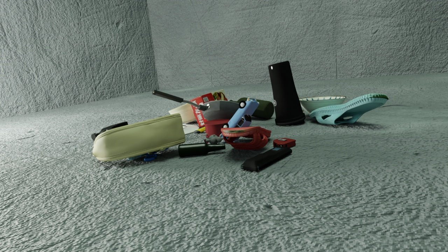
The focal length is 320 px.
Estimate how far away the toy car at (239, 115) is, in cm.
94.3
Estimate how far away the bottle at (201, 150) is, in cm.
84.8
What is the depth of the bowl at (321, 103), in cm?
118.7
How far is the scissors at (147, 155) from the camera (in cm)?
90.2
